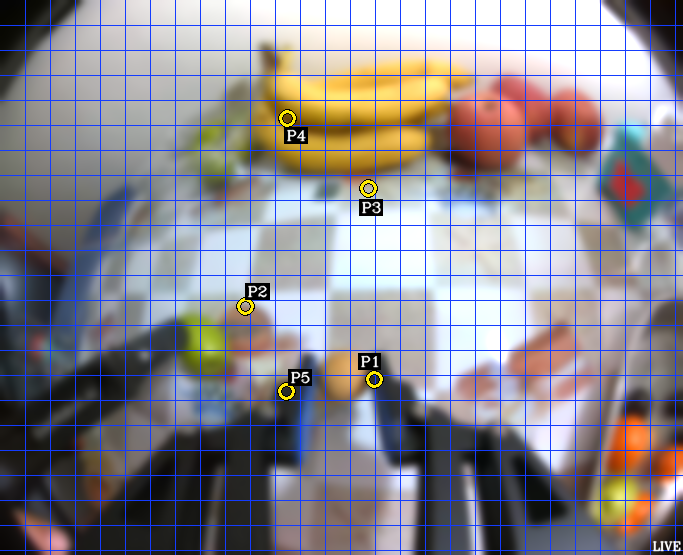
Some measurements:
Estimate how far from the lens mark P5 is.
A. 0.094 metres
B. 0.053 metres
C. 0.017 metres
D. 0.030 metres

A

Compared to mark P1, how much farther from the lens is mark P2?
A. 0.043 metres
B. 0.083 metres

B

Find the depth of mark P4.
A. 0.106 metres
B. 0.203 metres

B

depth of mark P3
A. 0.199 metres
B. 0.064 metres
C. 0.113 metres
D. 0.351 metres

A

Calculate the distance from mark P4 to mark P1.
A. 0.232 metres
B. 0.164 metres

A

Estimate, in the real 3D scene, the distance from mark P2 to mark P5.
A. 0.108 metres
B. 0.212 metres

A

